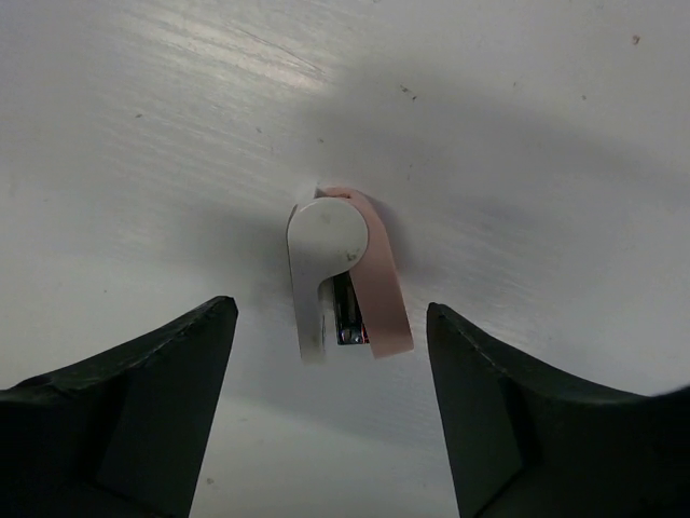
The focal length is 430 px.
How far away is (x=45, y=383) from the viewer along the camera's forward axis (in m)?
0.073

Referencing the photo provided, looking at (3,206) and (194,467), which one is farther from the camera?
(3,206)

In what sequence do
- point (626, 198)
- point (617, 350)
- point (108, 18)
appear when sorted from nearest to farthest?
1. point (108, 18)
2. point (626, 198)
3. point (617, 350)

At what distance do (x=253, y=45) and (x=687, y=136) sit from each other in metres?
0.157

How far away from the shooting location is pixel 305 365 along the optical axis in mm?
181

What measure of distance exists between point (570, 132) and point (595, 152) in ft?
0.041

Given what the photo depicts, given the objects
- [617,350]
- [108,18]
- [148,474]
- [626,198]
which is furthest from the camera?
[617,350]

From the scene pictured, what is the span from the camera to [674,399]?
4.0 centimetres

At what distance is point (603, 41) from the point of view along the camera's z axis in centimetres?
14.1

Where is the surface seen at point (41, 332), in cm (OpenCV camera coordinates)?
(-12.7, 2.9, 17.5)

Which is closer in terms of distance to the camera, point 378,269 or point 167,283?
point 378,269

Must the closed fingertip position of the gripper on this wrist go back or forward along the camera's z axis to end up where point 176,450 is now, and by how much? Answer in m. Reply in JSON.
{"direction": "back", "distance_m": 0.046}

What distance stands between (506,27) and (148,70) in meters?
0.121

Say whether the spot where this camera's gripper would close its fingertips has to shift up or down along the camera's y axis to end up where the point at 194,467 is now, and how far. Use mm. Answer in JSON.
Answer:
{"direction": "down", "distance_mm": 40}

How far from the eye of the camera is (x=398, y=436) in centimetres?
19.4

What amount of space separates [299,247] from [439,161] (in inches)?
2.39

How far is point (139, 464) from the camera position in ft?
0.280

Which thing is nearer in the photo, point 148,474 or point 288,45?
point 148,474

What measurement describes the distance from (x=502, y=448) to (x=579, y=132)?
12.2cm

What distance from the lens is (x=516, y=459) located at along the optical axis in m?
0.071

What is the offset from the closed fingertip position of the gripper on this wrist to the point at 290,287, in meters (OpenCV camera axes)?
(-0.016, -0.007, 0.020)

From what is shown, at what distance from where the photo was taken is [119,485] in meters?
0.078

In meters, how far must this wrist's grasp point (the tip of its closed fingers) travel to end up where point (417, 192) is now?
0.055

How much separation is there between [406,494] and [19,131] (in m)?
0.224

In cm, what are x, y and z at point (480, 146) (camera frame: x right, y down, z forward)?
(4.9, -4.2, 15.2)

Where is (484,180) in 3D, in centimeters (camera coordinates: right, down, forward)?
(5.1, -3.0, 15.6)

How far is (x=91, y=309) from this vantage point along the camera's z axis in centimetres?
17.2
